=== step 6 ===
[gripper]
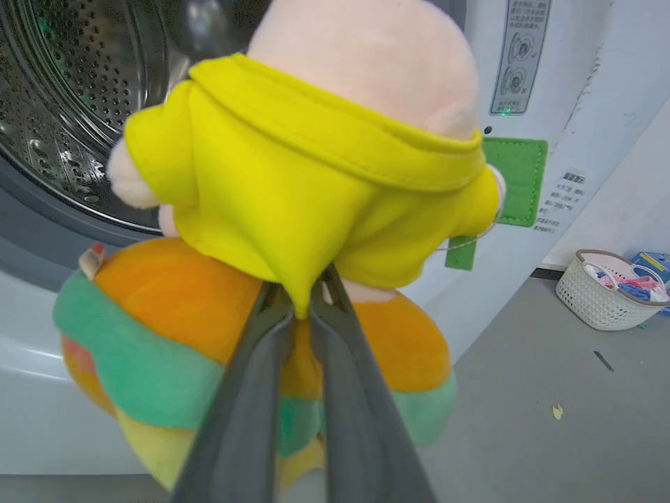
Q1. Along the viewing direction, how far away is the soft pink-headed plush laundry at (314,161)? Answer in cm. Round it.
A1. 8cm.

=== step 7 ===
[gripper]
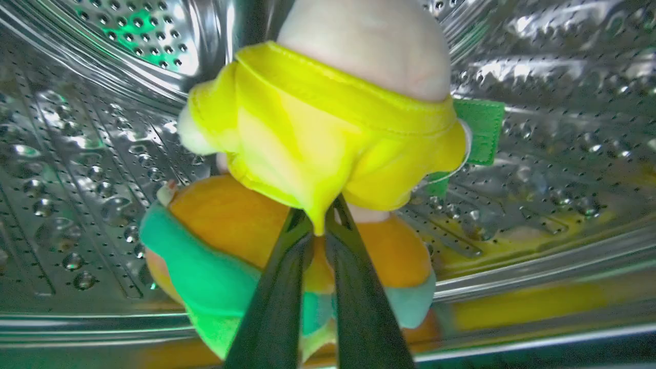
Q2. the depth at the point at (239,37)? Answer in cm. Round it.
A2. 27cm.

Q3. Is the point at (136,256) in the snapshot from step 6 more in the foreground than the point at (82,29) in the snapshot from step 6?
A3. Yes.

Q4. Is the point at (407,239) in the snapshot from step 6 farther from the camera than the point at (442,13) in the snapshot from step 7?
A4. No.

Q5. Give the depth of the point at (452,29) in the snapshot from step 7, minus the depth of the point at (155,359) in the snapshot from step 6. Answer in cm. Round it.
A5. 19cm.

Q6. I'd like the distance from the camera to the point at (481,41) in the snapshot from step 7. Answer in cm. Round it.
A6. 26cm.

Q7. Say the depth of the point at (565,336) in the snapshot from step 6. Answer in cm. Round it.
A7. 99cm.

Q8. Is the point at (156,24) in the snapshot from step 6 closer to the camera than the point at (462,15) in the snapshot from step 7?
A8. No.

